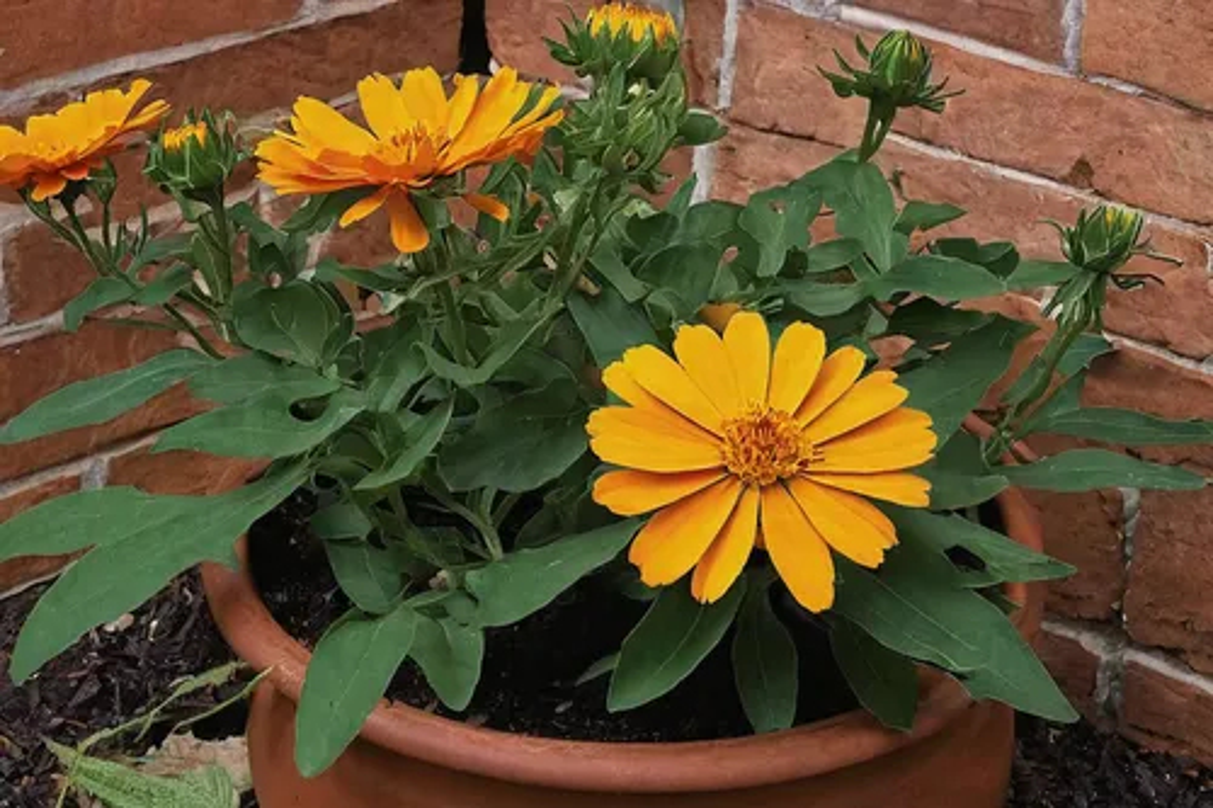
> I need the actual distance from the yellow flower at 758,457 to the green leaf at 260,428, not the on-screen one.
15.4 centimetres or so.
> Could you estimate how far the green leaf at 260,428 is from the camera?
Maybe 84.1 centimetres.
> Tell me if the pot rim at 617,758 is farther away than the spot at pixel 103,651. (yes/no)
No.
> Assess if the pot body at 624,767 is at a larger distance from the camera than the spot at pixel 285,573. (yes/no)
No.
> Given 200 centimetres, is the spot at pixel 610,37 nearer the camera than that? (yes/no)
Yes.
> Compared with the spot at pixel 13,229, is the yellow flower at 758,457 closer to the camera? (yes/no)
Yes.
